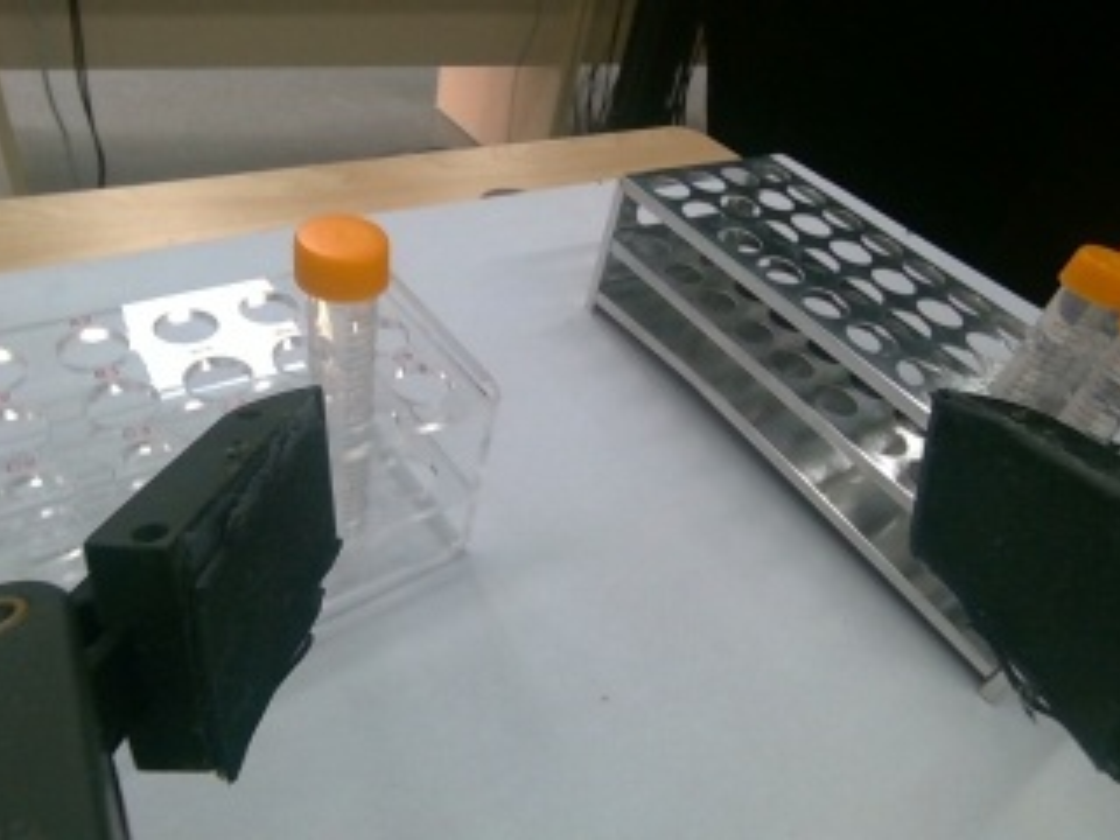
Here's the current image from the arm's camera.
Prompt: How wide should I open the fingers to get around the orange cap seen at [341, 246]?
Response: ~2.0 centimetres.

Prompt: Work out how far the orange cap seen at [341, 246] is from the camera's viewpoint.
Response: ~16.6 centimetres.

